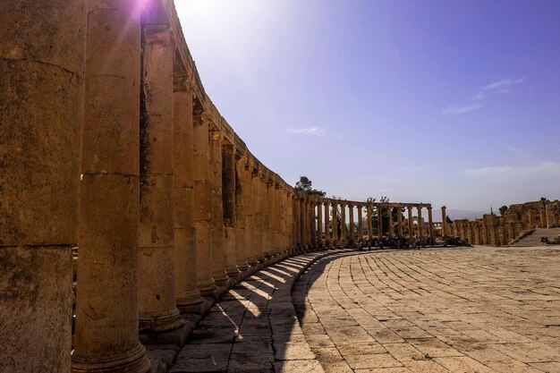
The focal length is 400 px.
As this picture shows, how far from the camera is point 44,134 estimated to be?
296cm

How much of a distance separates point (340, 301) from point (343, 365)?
6125 mm

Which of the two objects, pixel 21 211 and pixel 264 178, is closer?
pixel 21 211

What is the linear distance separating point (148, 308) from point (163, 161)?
2590mm

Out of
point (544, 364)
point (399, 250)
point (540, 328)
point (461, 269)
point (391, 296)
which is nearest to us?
point (544, 364)

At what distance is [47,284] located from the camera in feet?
9.39

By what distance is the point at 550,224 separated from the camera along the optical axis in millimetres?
62969

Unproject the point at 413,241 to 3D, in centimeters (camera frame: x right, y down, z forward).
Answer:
(1790, 730, 5397)

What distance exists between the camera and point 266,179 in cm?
2536

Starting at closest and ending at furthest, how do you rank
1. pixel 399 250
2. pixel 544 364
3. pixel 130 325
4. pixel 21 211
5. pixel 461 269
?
pixel 21 211 → pixel 130 325 → pixel 544 364 → pixel 461 269 → pixel 399 250

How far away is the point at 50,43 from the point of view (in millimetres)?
3041

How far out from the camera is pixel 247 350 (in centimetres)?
674

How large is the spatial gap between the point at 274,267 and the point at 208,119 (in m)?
11.4

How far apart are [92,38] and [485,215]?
67.3m

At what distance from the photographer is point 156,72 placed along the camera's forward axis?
7.51 m

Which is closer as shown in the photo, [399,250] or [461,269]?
[461,269]

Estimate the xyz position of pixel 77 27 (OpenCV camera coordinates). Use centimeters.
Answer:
(-166, -130, 330)

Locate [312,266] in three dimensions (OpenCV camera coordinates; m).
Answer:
(2.10, 5.11, 25.88)

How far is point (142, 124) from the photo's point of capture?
7184 millimetres

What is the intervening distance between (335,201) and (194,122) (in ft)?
121

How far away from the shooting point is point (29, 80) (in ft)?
9.55

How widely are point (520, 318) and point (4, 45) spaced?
36.1 ft

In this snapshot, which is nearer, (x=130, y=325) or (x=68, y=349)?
(x=68, y=349)
